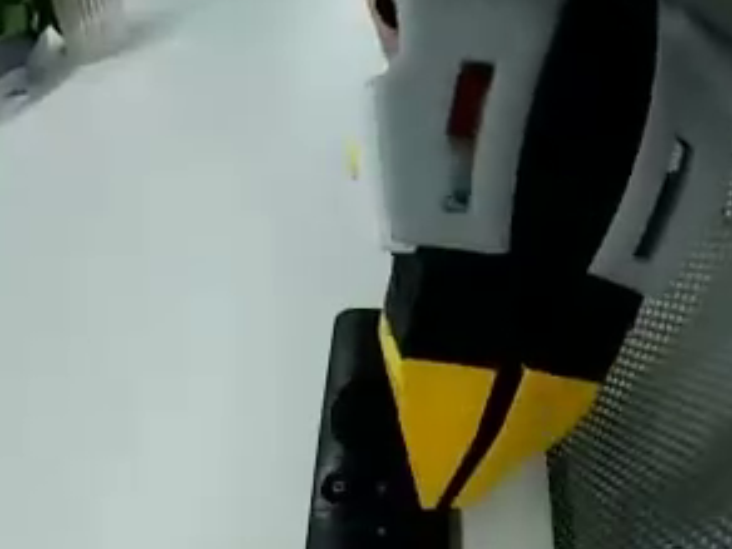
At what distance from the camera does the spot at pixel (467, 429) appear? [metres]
Around 0.109 m.
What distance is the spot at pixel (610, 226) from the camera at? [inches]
Maybe 3.8 in.
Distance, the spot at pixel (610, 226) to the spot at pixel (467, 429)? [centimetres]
roughly 5.2 cm
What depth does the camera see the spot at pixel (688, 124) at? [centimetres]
The spot at pixel (688, 124) sits about 8.9 cm away.
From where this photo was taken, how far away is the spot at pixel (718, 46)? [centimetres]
Somewhere near 8.0 cm.
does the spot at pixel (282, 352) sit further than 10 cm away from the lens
Yes.
